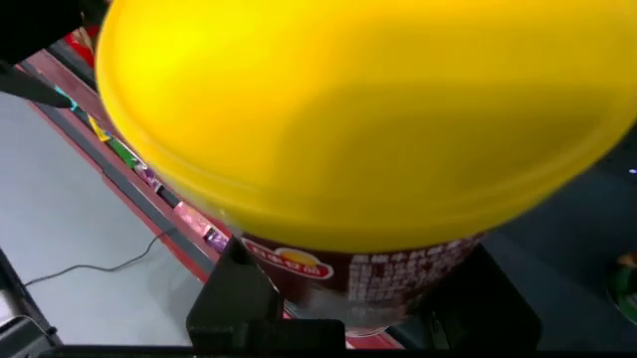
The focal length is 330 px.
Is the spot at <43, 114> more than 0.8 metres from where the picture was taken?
Yes.
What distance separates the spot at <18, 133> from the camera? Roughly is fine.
1.5 metres.
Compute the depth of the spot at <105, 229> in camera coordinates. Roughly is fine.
1.3 metres.
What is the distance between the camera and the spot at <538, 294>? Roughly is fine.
0.3 metres.
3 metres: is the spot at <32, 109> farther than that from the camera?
No.
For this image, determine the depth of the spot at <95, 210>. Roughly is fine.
1.3 metres.
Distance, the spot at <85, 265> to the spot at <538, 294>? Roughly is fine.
1.4 metres.
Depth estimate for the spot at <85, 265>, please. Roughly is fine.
1.2 metres.
